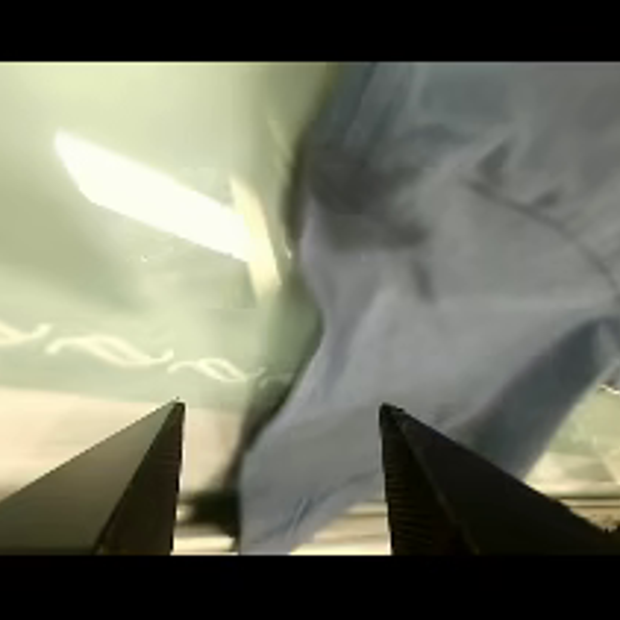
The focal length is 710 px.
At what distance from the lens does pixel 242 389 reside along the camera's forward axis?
0.225 m

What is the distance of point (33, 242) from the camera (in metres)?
0.146

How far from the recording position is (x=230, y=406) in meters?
0.231

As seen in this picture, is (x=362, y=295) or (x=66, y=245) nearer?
(x=66, y=245)

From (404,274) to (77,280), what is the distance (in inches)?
3.72

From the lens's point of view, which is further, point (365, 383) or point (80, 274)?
point (365, 383)

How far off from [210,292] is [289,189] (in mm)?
36

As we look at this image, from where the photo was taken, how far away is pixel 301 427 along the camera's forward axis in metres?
0.263

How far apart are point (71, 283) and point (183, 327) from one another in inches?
1.46

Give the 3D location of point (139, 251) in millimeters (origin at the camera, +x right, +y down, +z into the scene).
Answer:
(-39, -13, 159)

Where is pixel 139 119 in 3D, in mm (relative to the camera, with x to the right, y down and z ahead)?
(-32, -36, 133)

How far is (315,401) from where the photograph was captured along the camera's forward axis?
0.820 ft

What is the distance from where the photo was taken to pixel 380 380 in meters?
0.257

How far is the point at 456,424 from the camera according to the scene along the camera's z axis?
0.321 meters

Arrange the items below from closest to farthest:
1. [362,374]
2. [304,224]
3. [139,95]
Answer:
[139,95]
[304,224]
[362,374]

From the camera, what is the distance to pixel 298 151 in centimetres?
15.4

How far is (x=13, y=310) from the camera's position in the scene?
15.9 centimetres

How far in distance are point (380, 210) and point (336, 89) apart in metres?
0.043

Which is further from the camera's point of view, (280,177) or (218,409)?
(218,409)

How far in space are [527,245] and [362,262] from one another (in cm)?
6.0

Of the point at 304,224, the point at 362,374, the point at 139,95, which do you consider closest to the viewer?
the point at 139,95

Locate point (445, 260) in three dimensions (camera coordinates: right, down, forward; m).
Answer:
(0.040, -0.015, 0.212)

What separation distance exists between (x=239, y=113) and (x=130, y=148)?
0.023m
